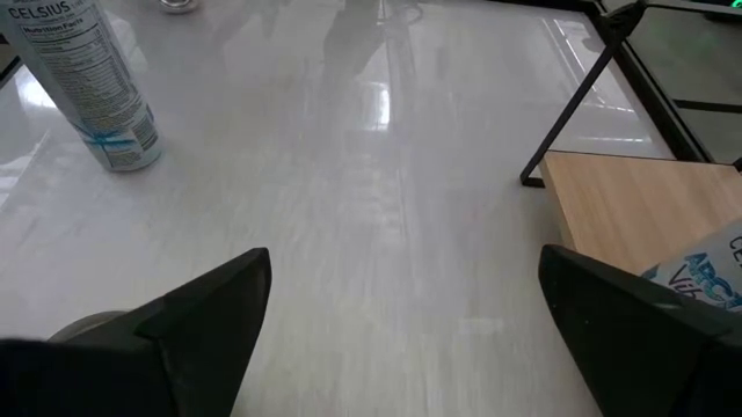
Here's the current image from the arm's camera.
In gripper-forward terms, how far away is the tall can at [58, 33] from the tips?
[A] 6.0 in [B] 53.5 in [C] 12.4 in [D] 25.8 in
[A]

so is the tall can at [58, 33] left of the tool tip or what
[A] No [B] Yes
[B]

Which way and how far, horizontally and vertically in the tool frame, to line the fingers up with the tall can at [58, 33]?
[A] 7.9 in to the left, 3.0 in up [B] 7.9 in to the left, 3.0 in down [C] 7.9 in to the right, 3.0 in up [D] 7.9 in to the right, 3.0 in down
[A]

